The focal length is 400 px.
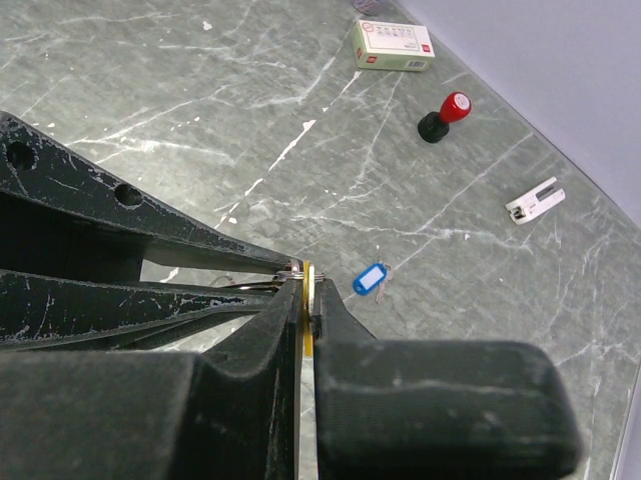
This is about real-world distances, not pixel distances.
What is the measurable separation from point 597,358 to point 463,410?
0.666 m

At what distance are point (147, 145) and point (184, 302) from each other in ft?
1.120

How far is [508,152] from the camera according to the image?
616 mm

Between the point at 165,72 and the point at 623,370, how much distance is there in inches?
29.34

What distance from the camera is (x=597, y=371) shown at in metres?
0.556

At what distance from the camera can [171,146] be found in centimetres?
43.5

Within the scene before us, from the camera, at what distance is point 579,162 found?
670mm

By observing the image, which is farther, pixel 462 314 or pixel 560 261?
pixel 560 261

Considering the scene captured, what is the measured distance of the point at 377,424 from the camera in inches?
1.44

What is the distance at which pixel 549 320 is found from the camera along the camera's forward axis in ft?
1.807

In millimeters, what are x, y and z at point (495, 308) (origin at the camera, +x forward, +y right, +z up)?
(524, 224, -95)

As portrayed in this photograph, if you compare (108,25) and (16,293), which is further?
(108,25)

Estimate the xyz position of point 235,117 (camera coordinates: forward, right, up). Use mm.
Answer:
(472, -111, 144)

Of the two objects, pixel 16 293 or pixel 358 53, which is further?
pixel 358 53

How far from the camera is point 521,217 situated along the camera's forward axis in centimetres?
56.4

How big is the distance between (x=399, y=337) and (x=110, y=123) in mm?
401

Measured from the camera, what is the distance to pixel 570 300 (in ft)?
1.886
